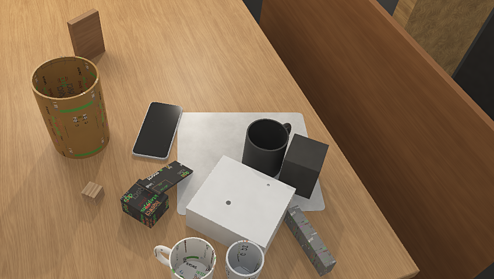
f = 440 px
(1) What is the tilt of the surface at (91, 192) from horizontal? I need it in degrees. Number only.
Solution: 0
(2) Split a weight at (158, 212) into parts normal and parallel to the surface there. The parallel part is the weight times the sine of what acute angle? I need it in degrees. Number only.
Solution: 89
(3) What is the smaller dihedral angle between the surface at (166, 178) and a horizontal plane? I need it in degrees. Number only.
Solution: 25
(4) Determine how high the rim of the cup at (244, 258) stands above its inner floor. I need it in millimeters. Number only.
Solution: 73
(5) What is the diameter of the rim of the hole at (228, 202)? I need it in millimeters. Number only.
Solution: 9
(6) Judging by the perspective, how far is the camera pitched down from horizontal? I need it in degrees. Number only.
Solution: 49
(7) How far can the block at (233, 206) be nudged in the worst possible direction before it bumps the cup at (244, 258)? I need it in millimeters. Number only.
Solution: 9
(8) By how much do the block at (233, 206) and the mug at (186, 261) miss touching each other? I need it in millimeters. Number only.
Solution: 45
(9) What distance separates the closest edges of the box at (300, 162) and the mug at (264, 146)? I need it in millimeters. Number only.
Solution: 5
